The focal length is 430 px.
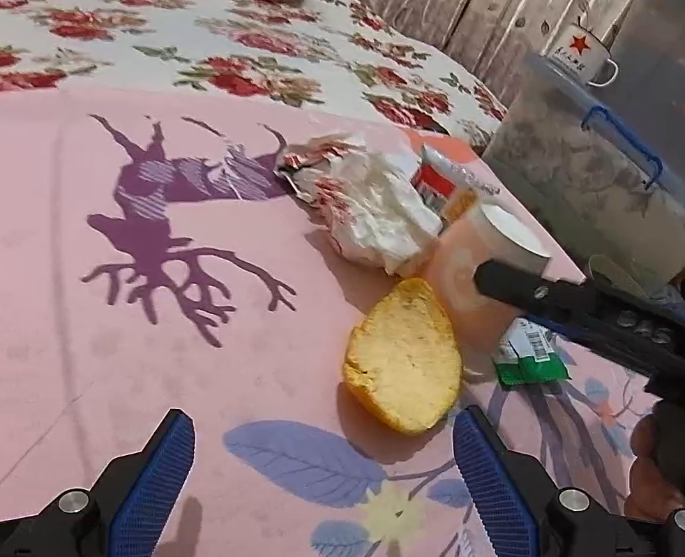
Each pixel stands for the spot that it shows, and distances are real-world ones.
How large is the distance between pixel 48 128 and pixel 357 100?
0.579 m

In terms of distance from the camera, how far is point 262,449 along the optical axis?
0.547 ft

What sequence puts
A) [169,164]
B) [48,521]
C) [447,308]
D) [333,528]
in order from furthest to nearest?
[169,164]
[447,308]
[333,528]
[48,521]

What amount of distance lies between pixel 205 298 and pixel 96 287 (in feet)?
0.186

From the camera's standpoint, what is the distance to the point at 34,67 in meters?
0.447

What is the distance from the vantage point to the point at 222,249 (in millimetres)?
241

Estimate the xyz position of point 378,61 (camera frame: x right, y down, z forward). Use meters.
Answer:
(0.100, -0.584, 1.046)

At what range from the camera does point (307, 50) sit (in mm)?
908

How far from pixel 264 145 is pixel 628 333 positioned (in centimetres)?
31.5

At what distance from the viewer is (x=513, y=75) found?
1.238 meters

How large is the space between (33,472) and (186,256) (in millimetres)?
140

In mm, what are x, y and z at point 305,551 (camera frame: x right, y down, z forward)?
(-14, 106, 142)

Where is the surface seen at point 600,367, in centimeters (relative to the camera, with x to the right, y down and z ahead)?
(24.0, 7.8, 33.8)

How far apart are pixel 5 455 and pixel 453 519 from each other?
0.199 meters

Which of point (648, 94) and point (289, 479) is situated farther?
point (648, 94)

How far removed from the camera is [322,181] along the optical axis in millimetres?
262

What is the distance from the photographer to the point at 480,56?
128.7cm

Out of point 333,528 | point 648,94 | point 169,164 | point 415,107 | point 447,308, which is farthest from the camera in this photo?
point 415,107

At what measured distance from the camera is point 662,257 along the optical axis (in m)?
0.566

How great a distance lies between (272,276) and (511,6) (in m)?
1.404

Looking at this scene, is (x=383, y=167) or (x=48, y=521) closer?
(x=48, y=521)

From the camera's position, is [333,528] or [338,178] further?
[338,178]

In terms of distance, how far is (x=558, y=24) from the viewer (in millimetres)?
1049
